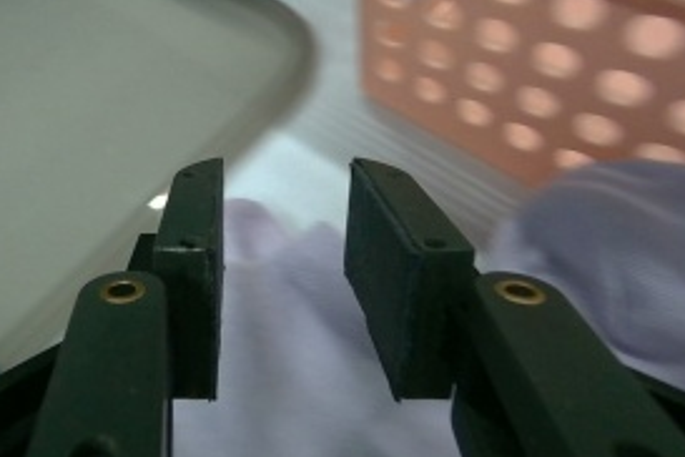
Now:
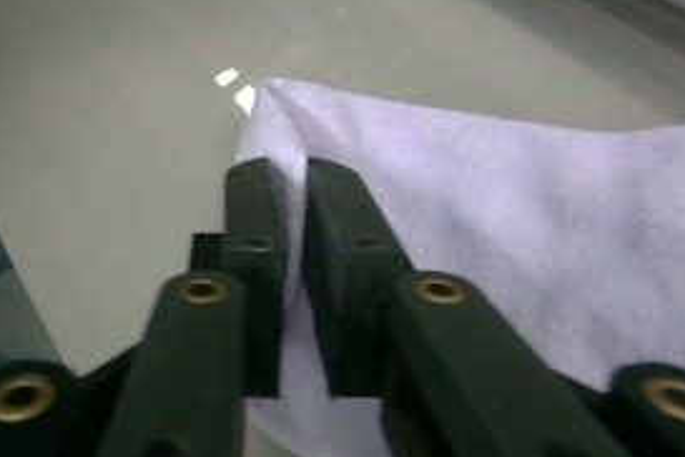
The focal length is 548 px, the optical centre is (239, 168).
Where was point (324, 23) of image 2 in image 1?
[49, 7]
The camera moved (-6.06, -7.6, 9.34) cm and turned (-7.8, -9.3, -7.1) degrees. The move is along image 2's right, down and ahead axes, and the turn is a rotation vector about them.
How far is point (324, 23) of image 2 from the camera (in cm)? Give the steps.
Same point in image 1: (49, 7)
Lens distortion: small
With the camera's turn undone = (49, 7) rotated by (7.8, 9.3, 7.1) degrees = (163, -87)
Parallax in x = 163 - 324 = -161 px
Pixels from centre = 163 - 239 = -76 px
Depth = (focal length × move right - pixels from centre × move ahead) / parallax = (548 × (-6.06) - (-76) × 9.34) / (-161) = (-3320.88 - (-709.84)) / (-161) = -2611.04 / (-161) = 16.2 cm
